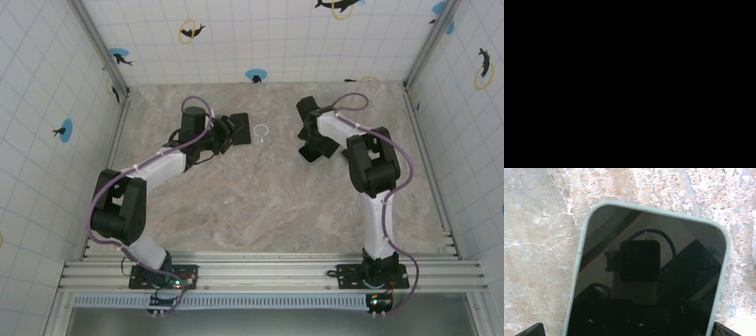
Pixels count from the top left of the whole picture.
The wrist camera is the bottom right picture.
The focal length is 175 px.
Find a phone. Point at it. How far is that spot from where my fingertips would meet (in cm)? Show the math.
Where the fingertips would meet: at (627, 332), depth ≈ 9.5 cm
Phone: at (643, 296), depth ≈ 9.3 cm
Forward = object depth - fingertip depth = 9.3 - 9.5 = -0.2 cm
Right of the fingertips ≈ 0.9 cm
Down from the fingertips ≈ -2.0 cm
Distance = √(forward² + right² + down²) = √((-0.2)² + 0.9² + (-2.0)²) = 2.2 cm
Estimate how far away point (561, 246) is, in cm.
9.9
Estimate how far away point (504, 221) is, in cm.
10.0
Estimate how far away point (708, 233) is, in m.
0.090
